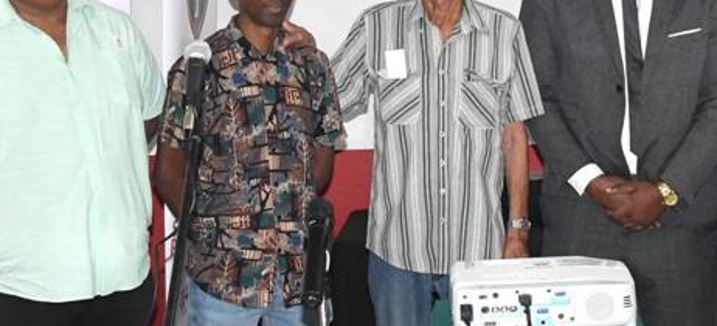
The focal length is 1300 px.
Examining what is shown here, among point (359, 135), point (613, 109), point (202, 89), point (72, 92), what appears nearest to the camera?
point (202, 89)

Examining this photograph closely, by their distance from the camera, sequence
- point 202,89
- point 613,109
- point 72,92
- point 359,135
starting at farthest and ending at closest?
point 359,135 > point 613,109 > point 72,92 > point 202,89

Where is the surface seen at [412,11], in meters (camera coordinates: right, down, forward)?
(0.15, -0.43, 3.72)

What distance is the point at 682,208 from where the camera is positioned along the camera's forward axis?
144 inches

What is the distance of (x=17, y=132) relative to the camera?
3.08 m

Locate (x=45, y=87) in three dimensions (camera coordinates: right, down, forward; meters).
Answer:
(-0.75, -0.18, 3.10)

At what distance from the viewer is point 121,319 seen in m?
3.25

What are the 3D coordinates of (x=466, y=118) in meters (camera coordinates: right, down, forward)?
(0.30, -0.12, 3.63)

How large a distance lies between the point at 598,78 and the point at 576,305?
1081 millimetres

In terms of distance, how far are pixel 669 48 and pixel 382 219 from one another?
94 centimetres

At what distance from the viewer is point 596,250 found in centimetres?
367

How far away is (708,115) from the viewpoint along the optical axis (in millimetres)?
3666

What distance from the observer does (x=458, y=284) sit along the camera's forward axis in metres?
2.81

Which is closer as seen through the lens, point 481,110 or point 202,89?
point 202,89

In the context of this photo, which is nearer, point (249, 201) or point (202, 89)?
point (202, 89)

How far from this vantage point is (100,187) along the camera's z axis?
314cm

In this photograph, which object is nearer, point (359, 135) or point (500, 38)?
point (500, 38)

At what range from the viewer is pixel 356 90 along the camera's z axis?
3.78 metres

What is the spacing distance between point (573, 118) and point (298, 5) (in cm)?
198

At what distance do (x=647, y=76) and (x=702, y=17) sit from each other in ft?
0.76

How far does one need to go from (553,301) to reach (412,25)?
46.2 inches

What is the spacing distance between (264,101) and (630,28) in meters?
1.07

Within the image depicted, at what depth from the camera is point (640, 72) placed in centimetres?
368
